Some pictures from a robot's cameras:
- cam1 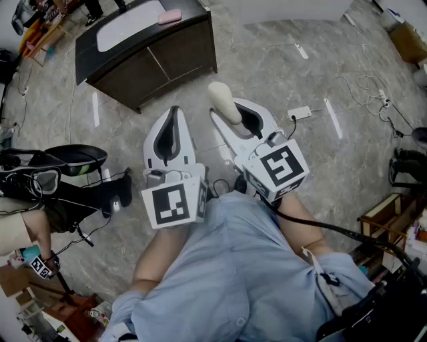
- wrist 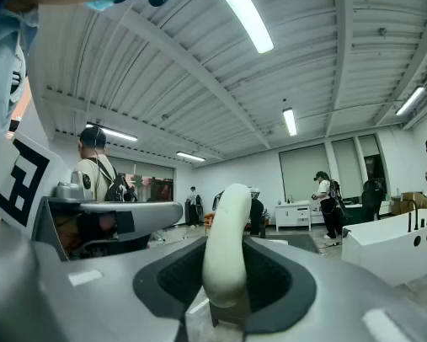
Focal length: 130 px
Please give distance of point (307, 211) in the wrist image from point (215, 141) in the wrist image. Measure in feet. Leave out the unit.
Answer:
11.0
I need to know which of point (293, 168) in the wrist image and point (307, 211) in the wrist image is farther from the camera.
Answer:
point (293, 168) in the wrist image
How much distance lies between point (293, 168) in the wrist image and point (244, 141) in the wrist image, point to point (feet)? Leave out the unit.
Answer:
6.1
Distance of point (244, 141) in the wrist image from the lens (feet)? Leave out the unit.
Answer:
12.8
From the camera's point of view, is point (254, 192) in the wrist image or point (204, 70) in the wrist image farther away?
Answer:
point (254, 192) in the wrist image
